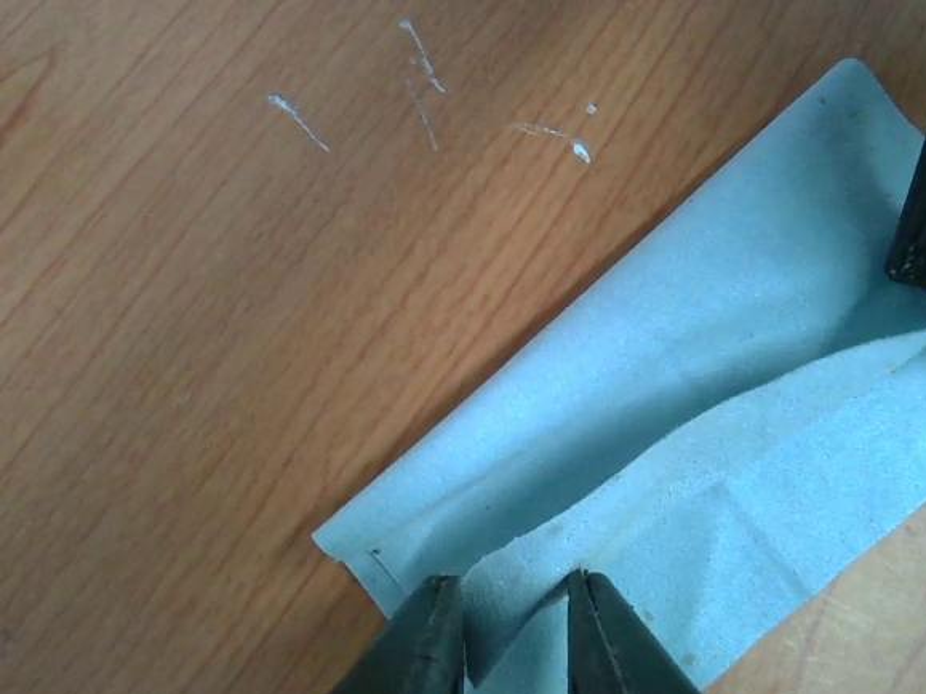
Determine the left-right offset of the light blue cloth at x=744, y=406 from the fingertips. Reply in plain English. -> Close to 3.9 centimeters right.
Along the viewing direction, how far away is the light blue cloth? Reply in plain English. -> Somewhere near 10.8 centimeters.
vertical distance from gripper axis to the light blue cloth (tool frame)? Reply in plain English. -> Target offset 2.3 centimeters up.
